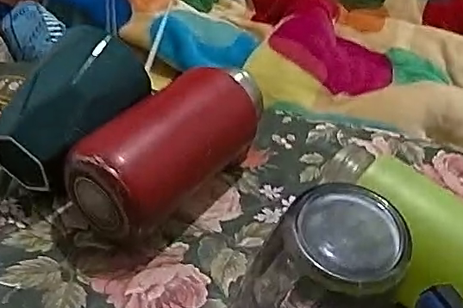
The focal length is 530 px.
Tell me: right or left, which way does the red tumbler have to move to be centred across the width of the photo?
Right
Is the red tumbler less wide than 10cm?
Yep
